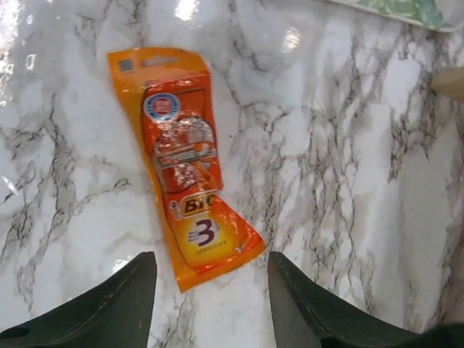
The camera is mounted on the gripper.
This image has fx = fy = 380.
Distance from the claw tips to the narrow orange pack near [162, 84] is estimated at 17.4 centimetres.
To be level with the leaf-printed tray near [439, 4], the gripper must still advance 32.3 centimetres.
The lateral correction needed for the leaf-printed tray near [439, 4] is to the right.
